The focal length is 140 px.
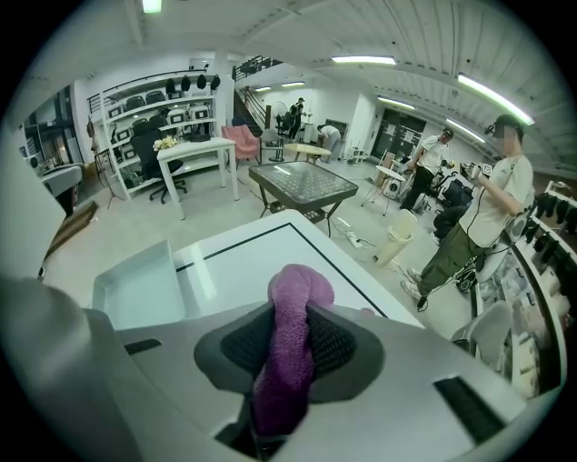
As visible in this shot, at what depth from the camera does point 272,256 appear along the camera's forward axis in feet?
0.879

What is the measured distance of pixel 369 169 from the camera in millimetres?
4322

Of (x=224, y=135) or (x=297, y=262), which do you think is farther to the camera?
(x=224, y=135)

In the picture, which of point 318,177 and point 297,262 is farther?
point 318,177

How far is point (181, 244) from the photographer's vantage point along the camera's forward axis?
1.228 metres

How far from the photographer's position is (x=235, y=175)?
1.642 m

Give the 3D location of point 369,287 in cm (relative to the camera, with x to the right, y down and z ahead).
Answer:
(15.7, 11.0, 23.2)

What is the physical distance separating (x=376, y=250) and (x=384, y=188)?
6.902ft

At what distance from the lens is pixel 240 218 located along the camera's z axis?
1616mm

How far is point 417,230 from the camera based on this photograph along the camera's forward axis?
1.930m

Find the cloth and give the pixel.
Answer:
[293,335]

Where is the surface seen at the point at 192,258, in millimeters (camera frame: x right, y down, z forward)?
(-189, 54, 235)

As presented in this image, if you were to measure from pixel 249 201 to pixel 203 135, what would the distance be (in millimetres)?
1056

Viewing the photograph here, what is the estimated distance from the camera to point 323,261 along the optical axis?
27.0 centimetres

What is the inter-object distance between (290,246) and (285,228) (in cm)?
5.3

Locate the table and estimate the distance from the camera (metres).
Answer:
(262, 263), 0.254 metres

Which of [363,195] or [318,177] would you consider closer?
[318,177]

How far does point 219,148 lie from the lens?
129.3 centimetres

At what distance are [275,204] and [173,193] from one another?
1.187 meters
